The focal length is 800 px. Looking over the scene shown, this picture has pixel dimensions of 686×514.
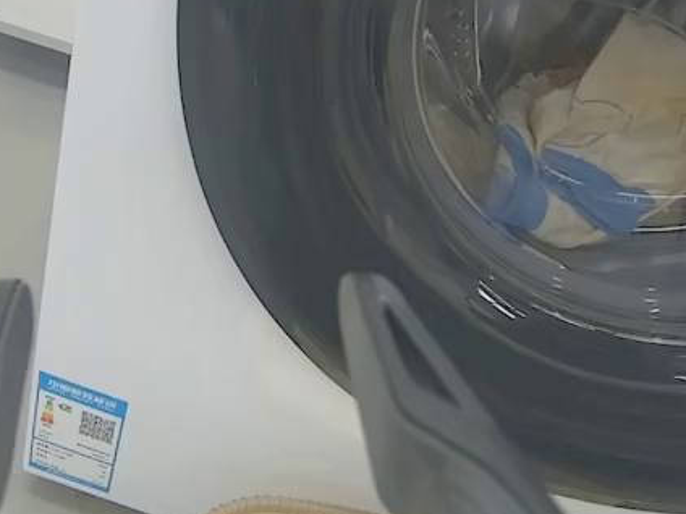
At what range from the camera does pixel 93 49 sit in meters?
0.325

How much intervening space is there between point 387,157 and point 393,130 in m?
0.013

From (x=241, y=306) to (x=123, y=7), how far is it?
162mm

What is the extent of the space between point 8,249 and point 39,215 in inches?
2.41

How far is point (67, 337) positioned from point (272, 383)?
0.115 m

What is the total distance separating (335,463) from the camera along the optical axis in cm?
46.6

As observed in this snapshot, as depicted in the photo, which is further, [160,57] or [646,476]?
[646,476]

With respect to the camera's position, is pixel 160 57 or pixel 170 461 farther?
pixel 170 461

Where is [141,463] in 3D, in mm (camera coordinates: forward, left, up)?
(482, 121, -125)

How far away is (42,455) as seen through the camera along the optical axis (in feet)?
1.600

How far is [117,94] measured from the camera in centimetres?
33.7

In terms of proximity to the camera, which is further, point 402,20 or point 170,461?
point 170,461

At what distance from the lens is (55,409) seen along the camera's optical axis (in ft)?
1.511

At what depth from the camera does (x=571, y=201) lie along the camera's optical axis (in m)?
0.394

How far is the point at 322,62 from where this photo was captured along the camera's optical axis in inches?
12.98

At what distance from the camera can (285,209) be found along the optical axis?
361 millimetres

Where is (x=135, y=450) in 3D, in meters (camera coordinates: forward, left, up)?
(0.475, 0.123, -0.116)
